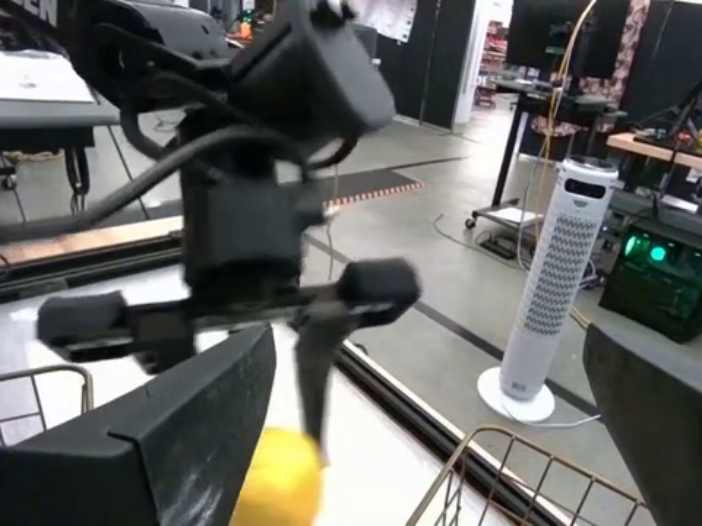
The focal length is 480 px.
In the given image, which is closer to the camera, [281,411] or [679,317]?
[281,411]

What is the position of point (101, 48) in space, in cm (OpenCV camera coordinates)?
(-13.5, -11.7, 27.0)

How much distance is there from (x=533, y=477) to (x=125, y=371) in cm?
135.1

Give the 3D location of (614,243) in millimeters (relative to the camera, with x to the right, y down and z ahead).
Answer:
(1569, -117, 2713)

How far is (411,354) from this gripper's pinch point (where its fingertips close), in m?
1.942

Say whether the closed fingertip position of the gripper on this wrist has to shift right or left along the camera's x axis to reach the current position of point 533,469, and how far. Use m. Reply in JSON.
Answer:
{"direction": "right", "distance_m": 0.568}

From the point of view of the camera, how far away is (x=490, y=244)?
3.065 m

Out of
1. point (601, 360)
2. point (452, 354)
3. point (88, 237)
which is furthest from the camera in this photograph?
point (452, 354)

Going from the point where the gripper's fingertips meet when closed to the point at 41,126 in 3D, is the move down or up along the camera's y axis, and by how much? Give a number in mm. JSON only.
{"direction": "up", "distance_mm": 275}

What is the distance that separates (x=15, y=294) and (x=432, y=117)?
5636 millimetres

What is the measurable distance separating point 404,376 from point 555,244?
0.777 m

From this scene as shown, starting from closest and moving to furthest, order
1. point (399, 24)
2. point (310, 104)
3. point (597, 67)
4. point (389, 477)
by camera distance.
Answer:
point (310, 104), point (389, 477), point (597, 67), point (399, 24)

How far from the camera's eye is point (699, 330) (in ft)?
7.534

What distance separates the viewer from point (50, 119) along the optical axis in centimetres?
93.9

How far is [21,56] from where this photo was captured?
1149 millimetres

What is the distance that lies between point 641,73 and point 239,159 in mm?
3398

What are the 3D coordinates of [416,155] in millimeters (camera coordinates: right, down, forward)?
(688, -1117, 4940)

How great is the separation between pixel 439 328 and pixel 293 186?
6.670ft

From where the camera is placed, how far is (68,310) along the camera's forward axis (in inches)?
8.91

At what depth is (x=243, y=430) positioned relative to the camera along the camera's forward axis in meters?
0.091

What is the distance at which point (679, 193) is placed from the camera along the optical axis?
8.397 feet

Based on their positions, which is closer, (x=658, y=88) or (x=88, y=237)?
(x=88, y=237)

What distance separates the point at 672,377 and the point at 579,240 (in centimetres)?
152.0

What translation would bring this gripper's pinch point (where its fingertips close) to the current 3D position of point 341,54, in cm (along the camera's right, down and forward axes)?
(-2.3, -12.0, 12.3)

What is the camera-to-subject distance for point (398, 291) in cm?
26.6

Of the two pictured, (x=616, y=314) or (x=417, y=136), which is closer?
(x=616, y=314)

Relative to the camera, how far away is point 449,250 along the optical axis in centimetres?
295.4
